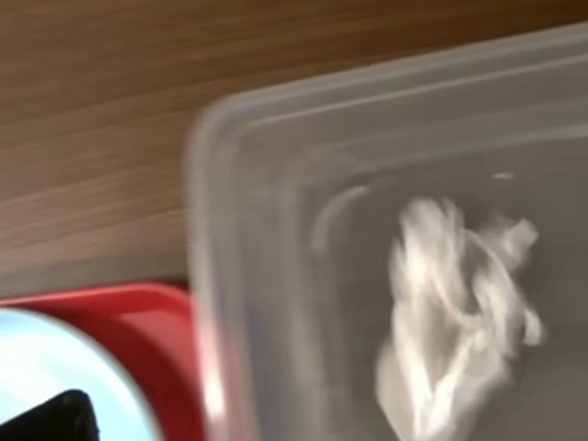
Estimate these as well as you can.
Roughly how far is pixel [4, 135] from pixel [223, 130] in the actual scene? Between pixel [4, 135] and pixel [223, 130], the distance is 19.5 centimeters.
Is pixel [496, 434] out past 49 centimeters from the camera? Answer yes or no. No
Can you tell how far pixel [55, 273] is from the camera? The camera is separated from pixel [55, 273] by 31.1 centimeters.
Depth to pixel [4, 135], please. From where the picture was taken, pixel [4, 135] is about 32.7 centimeters away.
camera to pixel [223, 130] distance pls The distance from the camera to pixel [223, 130] is 18.5 centimeters.
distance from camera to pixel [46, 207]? In this image, the depth of pixel [46, 207] is roughly 31.6 centimeters.
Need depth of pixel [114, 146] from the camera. The range from the camera to pixel [114, 146] is 31.1 centimeters.
